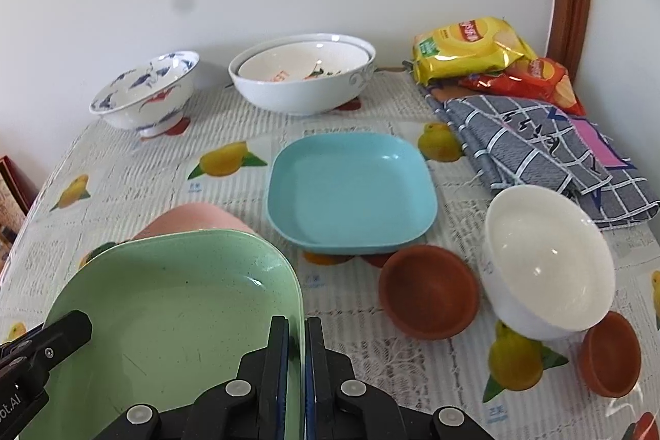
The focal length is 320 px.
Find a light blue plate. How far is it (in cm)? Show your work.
Location: (344, 194)
Edges: (267, 193), (435, 193)
Span in pixels = 435 − 267 = 168 px
Physical span ≈ 14.5 cm
Depth = focal length × physical span ÷ span in pixels = 320 × 14.5 ÷ 168 = 27.6 cm
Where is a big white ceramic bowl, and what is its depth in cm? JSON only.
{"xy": [546, 263], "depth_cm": 20.3}
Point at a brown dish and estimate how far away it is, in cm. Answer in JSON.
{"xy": [430, 291], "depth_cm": 20.9}
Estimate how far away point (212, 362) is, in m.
0.135
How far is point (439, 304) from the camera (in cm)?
20.3
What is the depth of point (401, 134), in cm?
33.1
